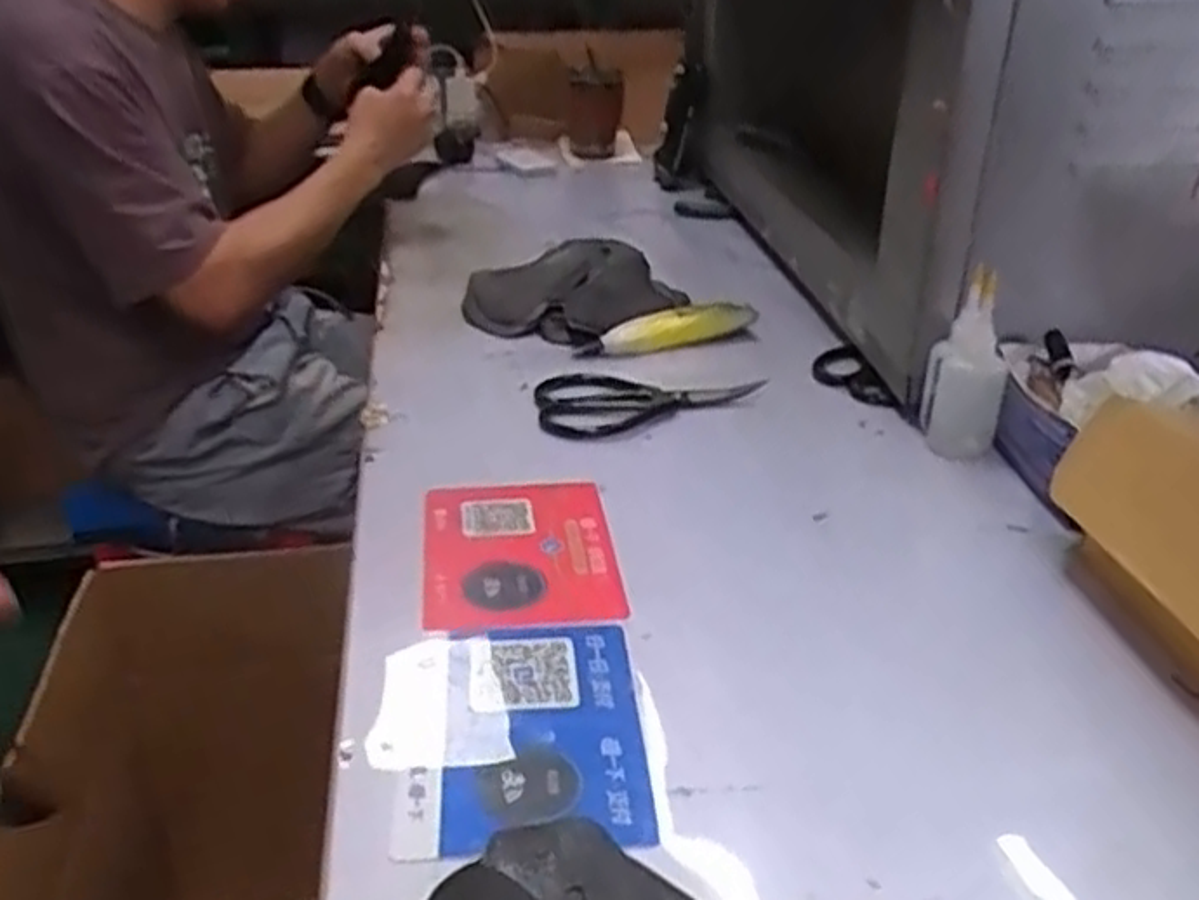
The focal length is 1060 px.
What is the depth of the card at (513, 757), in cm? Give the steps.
Endpoints: (368, 742), (645, 742)
Actual size ≈ 14.0 cm
Size in the image = 645 − 368 = 277 px
Depth = focal length × actual size / size in the image = 1060 × 14.0 / 277 = 53.6 cm
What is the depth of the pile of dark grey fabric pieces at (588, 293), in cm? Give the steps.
Endpoints: (471, 325), (650, 264)
Actual size ≈ 18.9 cm
Size in the image = √((650 − 471)² + (325 − 264)²) = 189 px
Depth = focal length × actual size / size in the image = 1060 × 18.9 / 189 = 106.0 cm
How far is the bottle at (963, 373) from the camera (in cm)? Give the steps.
Endpoints: (986, 266), (948, 459)
Actual size ≈ 14.3 cm
Size in the image = √((986 − 948)² + (459 − 266)²) = 197 px
Depth = focal length × actual size / size in the image = 1060 × 14.3 / 197 = 76.9 cm
